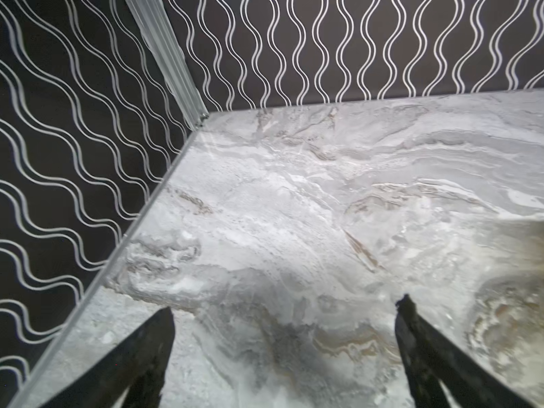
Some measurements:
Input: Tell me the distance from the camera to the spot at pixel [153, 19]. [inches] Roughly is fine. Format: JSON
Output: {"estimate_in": 16}
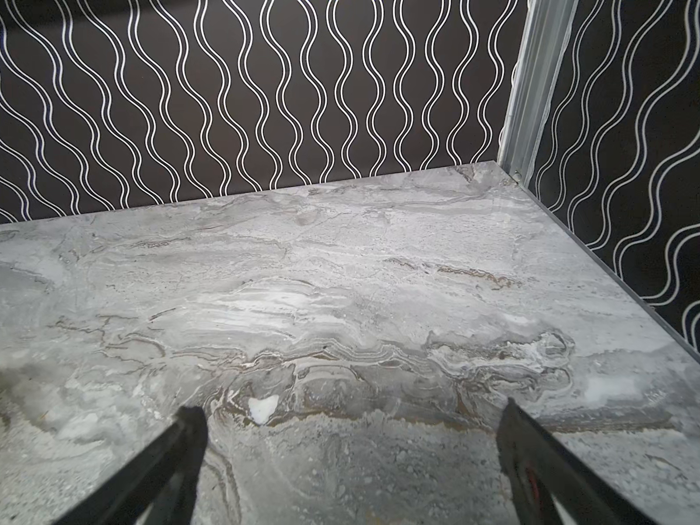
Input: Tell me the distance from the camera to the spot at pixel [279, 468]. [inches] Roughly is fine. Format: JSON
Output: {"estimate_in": 7}
